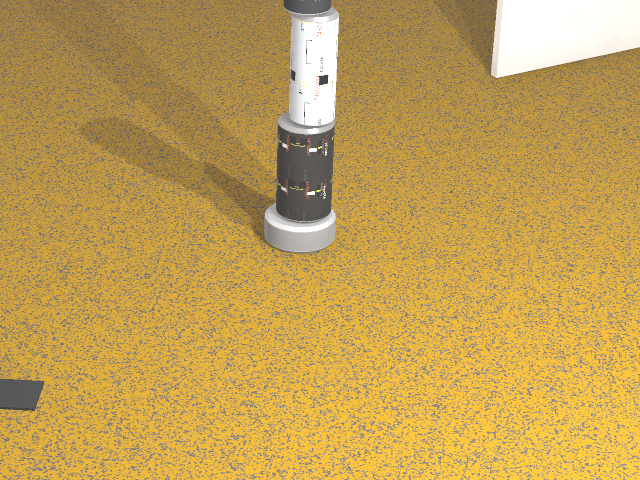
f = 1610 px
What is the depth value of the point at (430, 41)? It's 253 centimetres away.
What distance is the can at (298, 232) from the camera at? Somewhere near 189 centimetres.
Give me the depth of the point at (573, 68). Depth: 245 centimetres.
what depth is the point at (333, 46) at Its depth is about 180 centimetres.
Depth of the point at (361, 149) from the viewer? 217 centimetres.
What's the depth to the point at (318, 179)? Looks like 187 centimetres.
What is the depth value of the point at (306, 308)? That's 179 centimetres.
